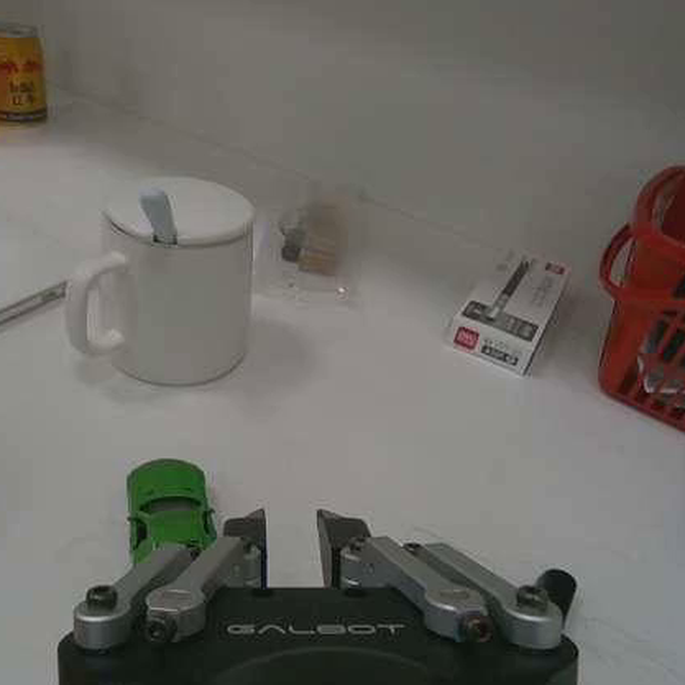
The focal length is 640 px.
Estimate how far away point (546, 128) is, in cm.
52.2
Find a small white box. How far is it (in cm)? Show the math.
Pixel: (501, 322)
Opposite edges: (473, 290), (547, 322)
Apparent size = √((547 − 473)² + (322 − 290)²) = 81 px
Physical size ≈ 5.6 cm
Distance from the camera = focal length × physical size ÷ apparent size = 640 × 5.6 ÷ 81 = 44.2 cm
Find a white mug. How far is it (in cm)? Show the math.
Pixel: (176, 298)
Opposite edges: (72, 277), (249, 283)
Apparent size = √((249 − 72)² + (283 − 277)²) = 177 px
Physical size ≈ 10.0 cm
Distance from the camera = focal length × physical size ÷ apparent size = 640 × 10.0 ÷ 177 = 36.2 cm
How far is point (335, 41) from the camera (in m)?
0.591
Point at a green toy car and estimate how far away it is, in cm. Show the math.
Pixel: (168, 506)
Opposite edges: (131, 514), (207, 501)
Apparent size = √((207 − 131)² + (514 − 501)²) = 77 px
Physical size ≈ 3.3 cm
Distance from the camera = focal length × physical size ÷ apparent size = 640 × 3.3 ÷ 77 = 27.4 cm
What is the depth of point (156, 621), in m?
0.120
